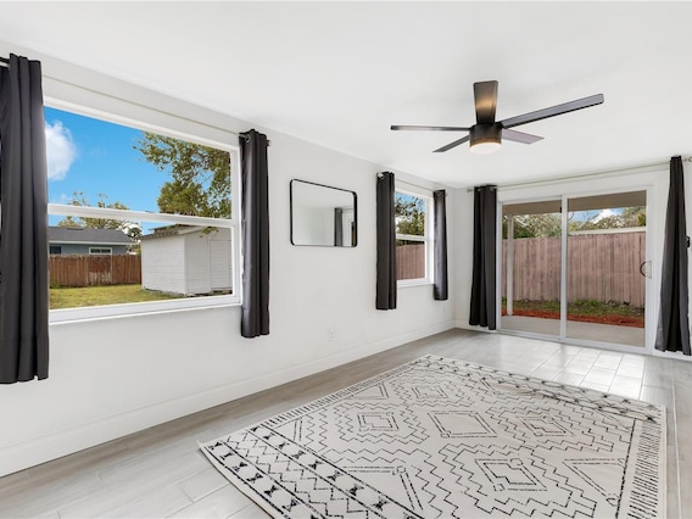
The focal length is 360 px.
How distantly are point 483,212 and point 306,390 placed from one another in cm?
404

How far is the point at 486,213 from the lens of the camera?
5.70 meters

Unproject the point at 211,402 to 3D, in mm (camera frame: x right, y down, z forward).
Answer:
(-1089, 1160, 2951)

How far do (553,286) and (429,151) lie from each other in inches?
122

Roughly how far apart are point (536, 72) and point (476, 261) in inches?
150

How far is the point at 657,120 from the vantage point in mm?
3156

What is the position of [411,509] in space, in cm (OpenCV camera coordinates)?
(31, 120, 174)

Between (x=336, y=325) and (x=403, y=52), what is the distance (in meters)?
2.78

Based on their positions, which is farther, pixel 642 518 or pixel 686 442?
pixel 686 442

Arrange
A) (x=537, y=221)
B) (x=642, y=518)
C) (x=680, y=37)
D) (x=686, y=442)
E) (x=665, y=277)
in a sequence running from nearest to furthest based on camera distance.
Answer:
(x=642, y=518) < (x=680, y=37) < (x=686, y=442) < (x=665, y=277) < (x=537, y=221)

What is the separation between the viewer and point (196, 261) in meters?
3.06

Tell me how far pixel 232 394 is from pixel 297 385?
24.5 inches

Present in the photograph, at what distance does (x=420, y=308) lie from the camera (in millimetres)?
5390

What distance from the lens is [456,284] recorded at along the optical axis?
246 inches

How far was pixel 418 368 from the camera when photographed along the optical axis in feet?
12.8

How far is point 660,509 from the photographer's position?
1.74 m

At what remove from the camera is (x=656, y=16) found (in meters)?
1.82

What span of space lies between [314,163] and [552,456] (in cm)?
316

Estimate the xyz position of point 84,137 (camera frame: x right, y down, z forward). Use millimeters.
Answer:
(-1743, -817, 2437)

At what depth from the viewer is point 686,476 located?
2010mm

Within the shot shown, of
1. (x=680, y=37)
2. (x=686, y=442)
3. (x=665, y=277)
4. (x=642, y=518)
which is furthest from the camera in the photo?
(x=665, y=277)

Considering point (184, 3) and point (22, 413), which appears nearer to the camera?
point (184, 3)
